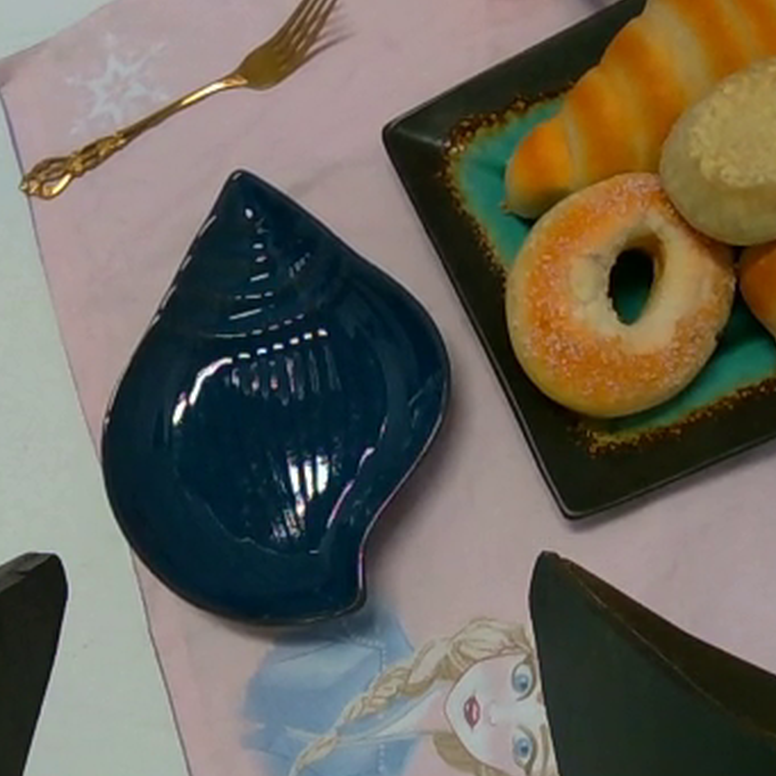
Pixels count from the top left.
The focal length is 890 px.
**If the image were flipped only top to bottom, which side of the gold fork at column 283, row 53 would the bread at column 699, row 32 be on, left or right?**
right

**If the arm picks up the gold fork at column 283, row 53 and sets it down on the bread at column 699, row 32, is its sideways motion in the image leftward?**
no

